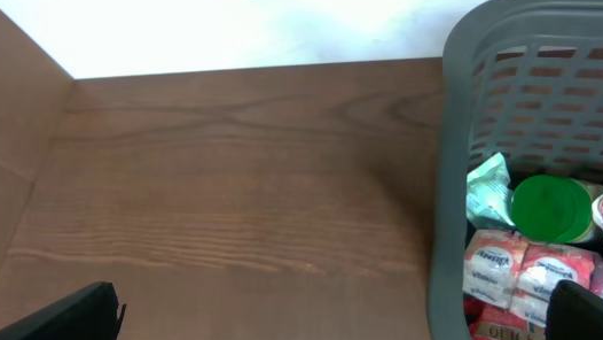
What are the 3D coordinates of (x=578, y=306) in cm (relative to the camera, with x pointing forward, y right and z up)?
(7.8, 5.9, -2.9)

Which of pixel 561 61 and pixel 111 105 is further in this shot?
pixel 111 105

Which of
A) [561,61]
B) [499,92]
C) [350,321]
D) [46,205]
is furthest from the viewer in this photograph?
[46,205]

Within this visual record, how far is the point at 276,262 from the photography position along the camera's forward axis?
1.673 ft

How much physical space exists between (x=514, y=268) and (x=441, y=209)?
19.3 centimetres

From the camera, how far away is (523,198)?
1.269 feet

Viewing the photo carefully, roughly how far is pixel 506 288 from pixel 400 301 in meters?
0.133

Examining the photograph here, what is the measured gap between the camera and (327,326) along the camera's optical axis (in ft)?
1.527

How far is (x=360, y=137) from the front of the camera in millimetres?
574

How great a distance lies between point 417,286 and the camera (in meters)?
0.469

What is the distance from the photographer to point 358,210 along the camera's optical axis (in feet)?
1.719

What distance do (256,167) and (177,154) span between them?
141 millimetres

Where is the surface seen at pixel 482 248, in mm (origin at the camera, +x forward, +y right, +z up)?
(381, 185, -81)

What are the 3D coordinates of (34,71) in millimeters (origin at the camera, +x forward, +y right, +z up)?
(638, -464, 170)

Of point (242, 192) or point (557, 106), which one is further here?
point (242, 192)

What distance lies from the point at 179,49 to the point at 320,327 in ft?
1.629

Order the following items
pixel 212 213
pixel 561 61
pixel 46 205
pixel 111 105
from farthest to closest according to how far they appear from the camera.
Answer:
pixel 111 105 > pixel 46 205 > pixel 212 213 > pixel 561 61

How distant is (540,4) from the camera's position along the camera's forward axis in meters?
0.282

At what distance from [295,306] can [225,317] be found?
9.5 centimetres

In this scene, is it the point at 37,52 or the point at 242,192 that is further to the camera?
the point at 37,52

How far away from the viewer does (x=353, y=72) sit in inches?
24.76

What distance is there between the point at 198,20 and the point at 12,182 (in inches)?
15.84

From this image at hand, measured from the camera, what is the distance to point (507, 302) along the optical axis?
1.218ft
